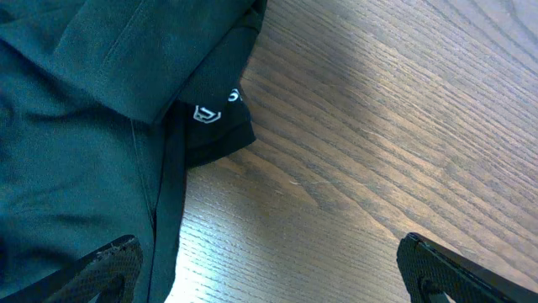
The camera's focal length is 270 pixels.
Q1. Give the two-axis move, ignoring depth, that centers the gripper on the black garment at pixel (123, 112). Reply in plain English.
A1. Relative to where the gripper currently aims, the black garment lies 8.1 cm left and 2.6 cm up.

Q2. What is the remaining forward travel for the fingers to reach the black garment? Reply in plain English.
A2. Measured along the approach axis, the fingertips are short of the black garment by 7.4 cm.

Q3. What's the straight-line gap from fingertip to the white logo at pixel (204, 116)? Reply in plain English.
A3. The white logo at pixel (204, 116) sits 10.8 cm from the gripper's fingertips.

